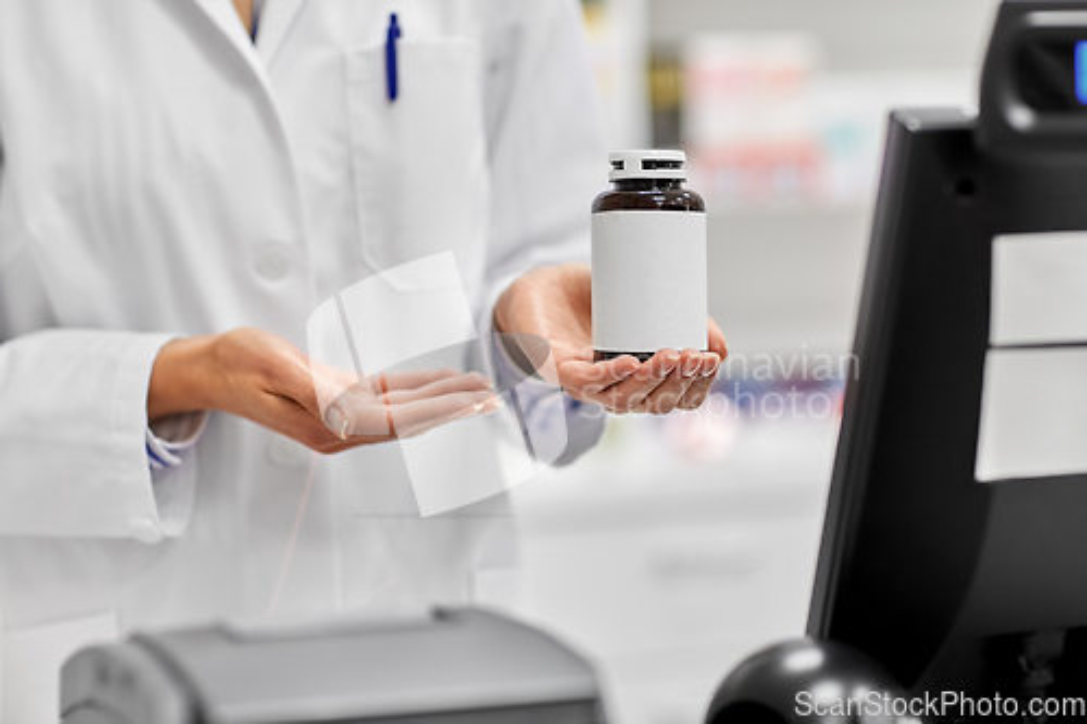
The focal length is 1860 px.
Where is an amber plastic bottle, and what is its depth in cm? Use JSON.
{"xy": [648, 257], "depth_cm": 88.3}
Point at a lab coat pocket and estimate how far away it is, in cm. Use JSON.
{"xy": [420, 155], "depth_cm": 120.0}
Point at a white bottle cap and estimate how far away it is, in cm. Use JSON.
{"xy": [648, 164], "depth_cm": 87.9}
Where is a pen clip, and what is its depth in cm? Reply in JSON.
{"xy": [392, 59], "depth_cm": 118.6}
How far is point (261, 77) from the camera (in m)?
1.165
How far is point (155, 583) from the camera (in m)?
1.189
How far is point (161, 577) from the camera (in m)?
1.190
